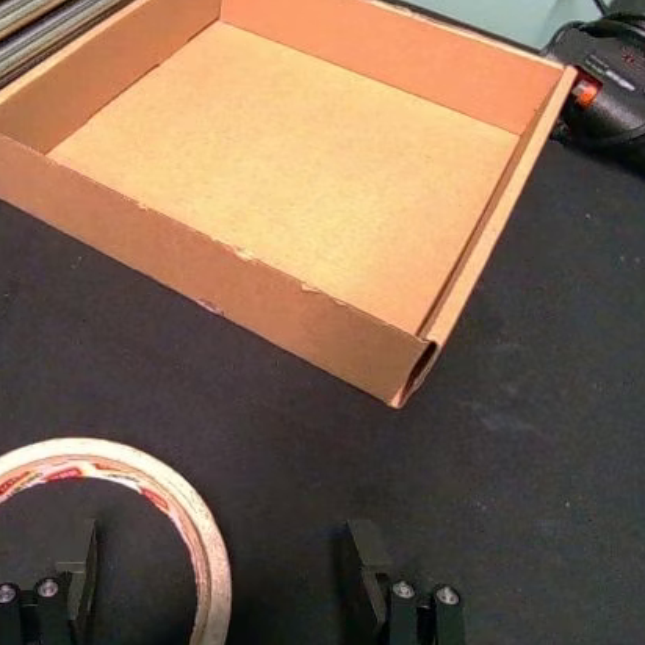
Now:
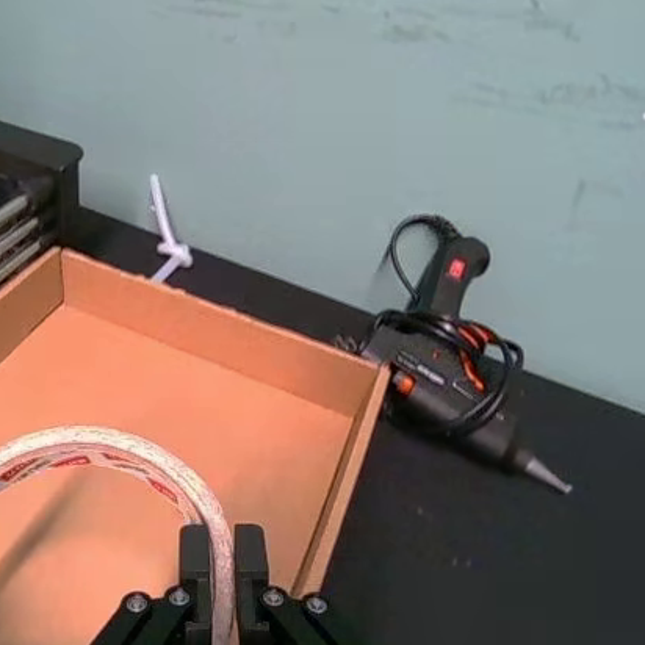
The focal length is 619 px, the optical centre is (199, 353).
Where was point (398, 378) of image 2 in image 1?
[581, 87]
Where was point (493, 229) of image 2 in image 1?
out of view
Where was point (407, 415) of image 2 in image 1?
[585, 127]
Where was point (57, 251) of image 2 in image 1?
out of view
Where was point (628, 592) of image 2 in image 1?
out of view
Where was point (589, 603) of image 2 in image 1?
out of view
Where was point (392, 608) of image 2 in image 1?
[555, 285]
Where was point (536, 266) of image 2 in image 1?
out of view
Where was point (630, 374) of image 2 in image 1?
out of view
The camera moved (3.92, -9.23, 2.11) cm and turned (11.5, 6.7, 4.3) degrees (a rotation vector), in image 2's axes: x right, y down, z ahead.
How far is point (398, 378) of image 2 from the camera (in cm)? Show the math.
In image 1: (581, 87)
Lens distortion: small
With the camera's turn undone = (581, 87) rotated by (-11.5, -6.7, -4.3) degrees = (454, 213)
Parallax in y = 213 - 378 = -165 px
Pixels from centre = 213 - 353 = -140 px
Depth = (focal length · move down - pixels from centre · move ahead) / parallax = (619 · (-9.23) - (-140) · 2.11) / (-165) = (-5713.37 - (-295.4)) / (-165) = -5417.97 / (-165) = 32.8 cm
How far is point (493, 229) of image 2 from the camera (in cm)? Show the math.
In image 1: out of view, so can't triangulate
Estimated depth ≈ 35.0 cm
